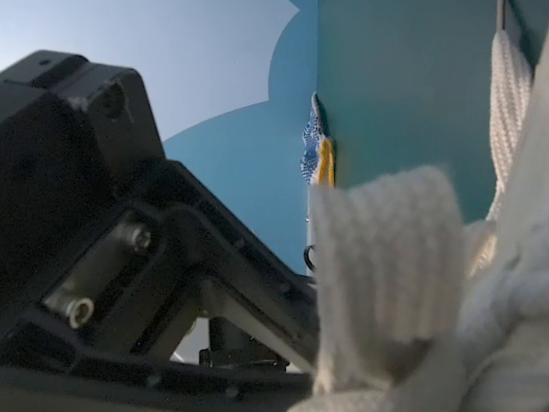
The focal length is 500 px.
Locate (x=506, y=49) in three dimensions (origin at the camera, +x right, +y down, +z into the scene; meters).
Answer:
(0.085, -0.054, 0.174)

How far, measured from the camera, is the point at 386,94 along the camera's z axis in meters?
0.337

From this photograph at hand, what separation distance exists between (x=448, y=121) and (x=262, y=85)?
0.486 m

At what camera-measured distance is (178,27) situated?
0.653 m

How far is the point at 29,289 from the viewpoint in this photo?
11.0 cm

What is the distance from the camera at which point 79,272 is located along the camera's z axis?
0.374 ft

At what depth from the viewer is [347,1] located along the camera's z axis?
42.8cm

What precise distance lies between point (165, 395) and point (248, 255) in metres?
0.035

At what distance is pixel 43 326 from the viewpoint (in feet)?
0.339

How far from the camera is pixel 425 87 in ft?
0.866

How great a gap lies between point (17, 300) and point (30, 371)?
1.7cm

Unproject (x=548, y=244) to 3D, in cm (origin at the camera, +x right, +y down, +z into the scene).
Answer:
(4.0, 0.5, 7.1)

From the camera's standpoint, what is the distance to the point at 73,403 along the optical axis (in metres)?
0.093

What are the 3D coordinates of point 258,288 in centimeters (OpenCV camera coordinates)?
(-0.3, 1.6, 11.5)

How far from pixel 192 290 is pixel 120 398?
43mm

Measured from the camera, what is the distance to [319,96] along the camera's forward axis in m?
0.614

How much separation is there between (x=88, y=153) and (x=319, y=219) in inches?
2.76
